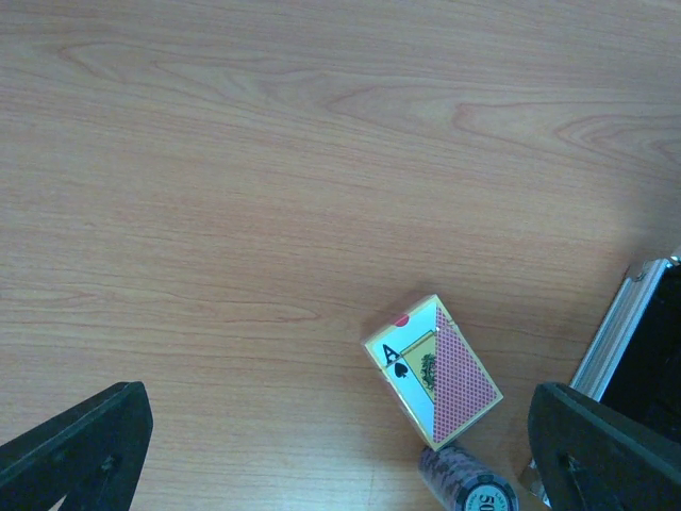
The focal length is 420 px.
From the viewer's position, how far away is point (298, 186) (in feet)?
1.052

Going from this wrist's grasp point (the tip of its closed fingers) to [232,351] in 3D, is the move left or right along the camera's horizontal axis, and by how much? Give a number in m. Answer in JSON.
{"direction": "left", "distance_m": 0.076}

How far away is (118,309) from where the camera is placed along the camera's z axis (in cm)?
29.4

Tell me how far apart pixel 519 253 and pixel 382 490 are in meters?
0.211

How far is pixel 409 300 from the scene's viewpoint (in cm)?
32.1

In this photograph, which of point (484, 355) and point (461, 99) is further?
point (461, 99)

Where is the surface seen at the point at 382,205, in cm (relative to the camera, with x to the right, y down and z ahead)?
(3.6, -4.1, 32.7)

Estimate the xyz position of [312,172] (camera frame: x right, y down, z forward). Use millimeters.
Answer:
(-19, -66, 323)

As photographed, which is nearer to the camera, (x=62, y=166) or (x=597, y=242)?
(x=62, y=166)

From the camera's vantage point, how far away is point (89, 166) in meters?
0.303

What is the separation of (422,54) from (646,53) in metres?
0.213

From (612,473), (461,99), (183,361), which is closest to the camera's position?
(612,473)

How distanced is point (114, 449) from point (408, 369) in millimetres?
236

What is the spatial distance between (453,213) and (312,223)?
0.114m

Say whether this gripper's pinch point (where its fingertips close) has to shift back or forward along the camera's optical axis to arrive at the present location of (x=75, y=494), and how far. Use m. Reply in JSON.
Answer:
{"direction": "back", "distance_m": 0.017}

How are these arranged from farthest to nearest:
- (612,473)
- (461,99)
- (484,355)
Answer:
(461,99)
(484,355)
(612,473)

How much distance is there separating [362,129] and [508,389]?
0.234 metres

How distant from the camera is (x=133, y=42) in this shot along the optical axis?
1.043 ft

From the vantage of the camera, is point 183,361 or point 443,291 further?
point 443,291

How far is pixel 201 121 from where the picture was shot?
31.7cm

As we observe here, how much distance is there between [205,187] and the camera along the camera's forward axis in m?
0.312

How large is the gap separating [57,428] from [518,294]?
0.327 m

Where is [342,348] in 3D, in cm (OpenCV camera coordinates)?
(0.4, 6.8, 31.0)

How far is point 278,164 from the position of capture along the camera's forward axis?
321 millimetres

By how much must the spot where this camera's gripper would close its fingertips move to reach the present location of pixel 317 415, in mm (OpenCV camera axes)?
(-15, 81, 207)

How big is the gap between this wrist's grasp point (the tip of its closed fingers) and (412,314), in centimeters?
21.1

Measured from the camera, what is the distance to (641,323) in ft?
1.082
